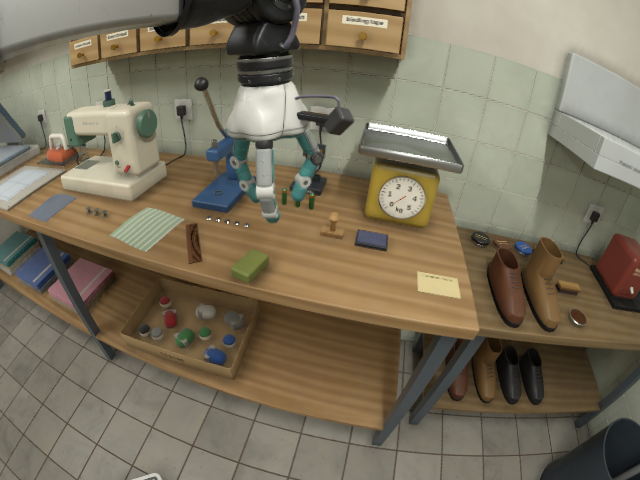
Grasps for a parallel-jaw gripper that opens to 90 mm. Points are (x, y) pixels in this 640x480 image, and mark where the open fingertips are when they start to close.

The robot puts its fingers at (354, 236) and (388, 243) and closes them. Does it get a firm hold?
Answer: Yes

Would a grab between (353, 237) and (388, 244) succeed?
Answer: Yes

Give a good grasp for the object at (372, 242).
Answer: [[353, 237], [388, 245]]

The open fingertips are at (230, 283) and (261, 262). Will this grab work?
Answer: No

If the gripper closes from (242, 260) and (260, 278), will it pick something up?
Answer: Yes

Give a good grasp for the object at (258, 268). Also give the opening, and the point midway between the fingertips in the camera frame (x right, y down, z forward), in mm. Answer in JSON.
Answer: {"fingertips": [[230, 265], [263, 280]], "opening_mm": 88, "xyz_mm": [-154, 69, 646]}

